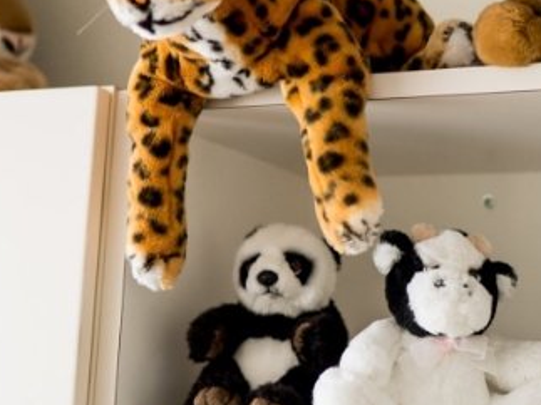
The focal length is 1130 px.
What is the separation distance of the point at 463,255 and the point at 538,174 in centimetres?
30

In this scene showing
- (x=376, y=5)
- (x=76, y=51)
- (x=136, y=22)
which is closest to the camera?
(x=136, y=22)

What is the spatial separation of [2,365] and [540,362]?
506mm

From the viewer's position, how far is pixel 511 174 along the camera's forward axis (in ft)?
4.31

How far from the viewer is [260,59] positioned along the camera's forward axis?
101 centimetres

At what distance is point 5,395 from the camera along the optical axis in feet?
3.62

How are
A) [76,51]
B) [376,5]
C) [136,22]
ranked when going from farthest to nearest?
1. [76,51]
2. [376,5]
3. [136,22]

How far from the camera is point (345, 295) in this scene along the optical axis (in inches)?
54.6

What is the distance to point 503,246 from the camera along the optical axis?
1309 mm

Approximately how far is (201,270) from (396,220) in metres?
0.27

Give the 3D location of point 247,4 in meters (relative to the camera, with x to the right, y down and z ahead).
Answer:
(-0.02, -0.17, 0.98)

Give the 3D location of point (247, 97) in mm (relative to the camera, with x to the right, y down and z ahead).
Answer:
(-22, -98, 1057)

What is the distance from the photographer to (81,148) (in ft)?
3.65

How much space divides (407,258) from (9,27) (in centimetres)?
73

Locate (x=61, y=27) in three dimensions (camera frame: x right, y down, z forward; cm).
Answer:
(-31, -26, 164)

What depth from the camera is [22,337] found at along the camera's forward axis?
3.63ft

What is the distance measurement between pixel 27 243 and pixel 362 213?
36 centimetres

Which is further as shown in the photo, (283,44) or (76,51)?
(76,51)

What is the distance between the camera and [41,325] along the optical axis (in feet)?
3.60

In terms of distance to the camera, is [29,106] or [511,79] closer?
[511,79]

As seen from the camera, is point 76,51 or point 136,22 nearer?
point 136,22

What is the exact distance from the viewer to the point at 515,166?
1273 mm

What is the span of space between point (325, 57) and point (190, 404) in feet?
1.20
